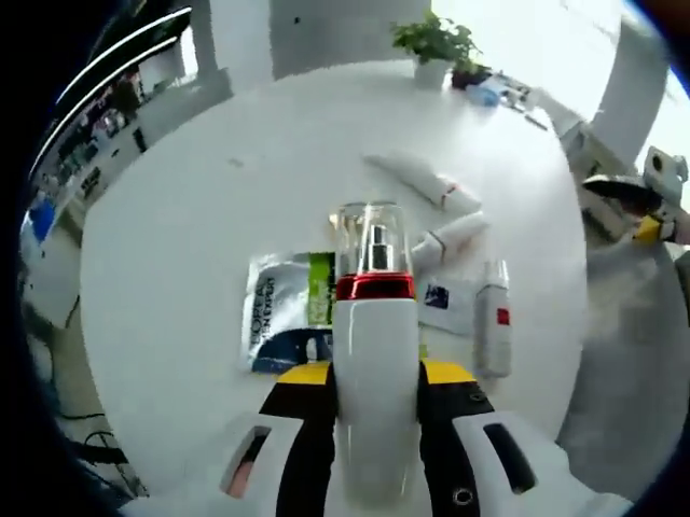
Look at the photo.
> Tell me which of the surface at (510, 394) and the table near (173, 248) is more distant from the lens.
table near (173, 248)
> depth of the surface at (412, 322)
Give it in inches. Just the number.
3.8
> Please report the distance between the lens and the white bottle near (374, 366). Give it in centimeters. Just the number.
8.8
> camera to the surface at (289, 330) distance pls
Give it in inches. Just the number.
7.3
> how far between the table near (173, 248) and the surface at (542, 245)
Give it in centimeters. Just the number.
51.8
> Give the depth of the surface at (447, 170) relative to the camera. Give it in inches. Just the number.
12.9
